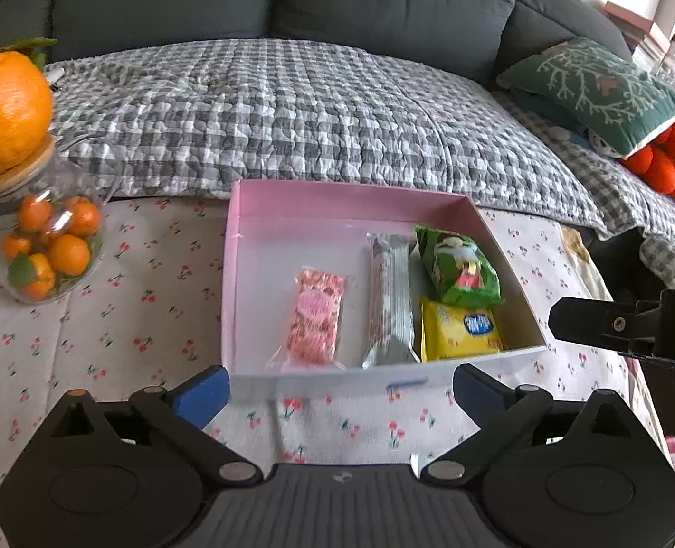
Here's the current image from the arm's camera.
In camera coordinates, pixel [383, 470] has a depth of 6cm.
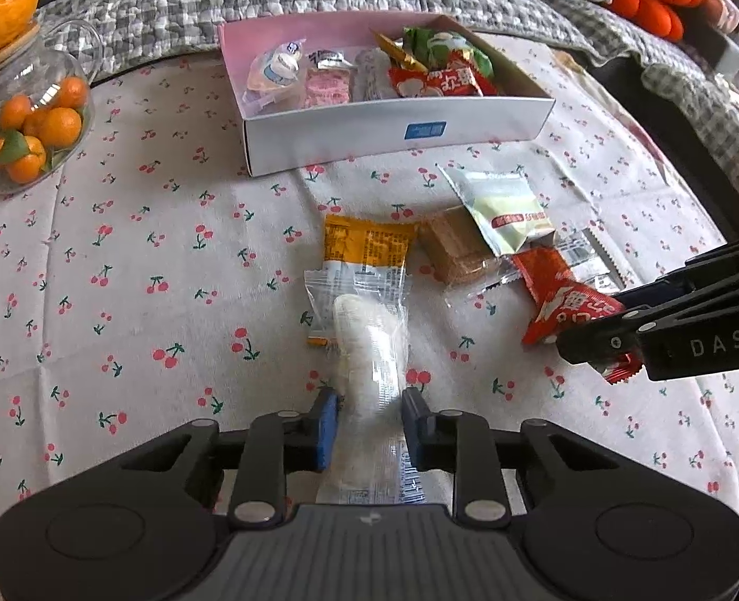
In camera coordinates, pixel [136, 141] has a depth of 26cm.
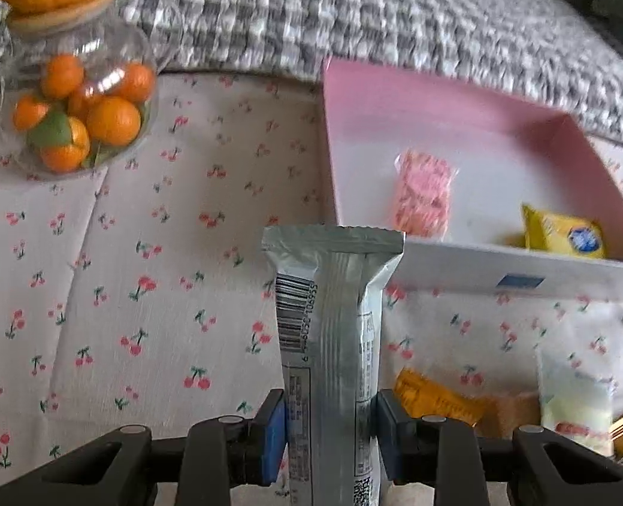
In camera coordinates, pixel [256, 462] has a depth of 9cm.
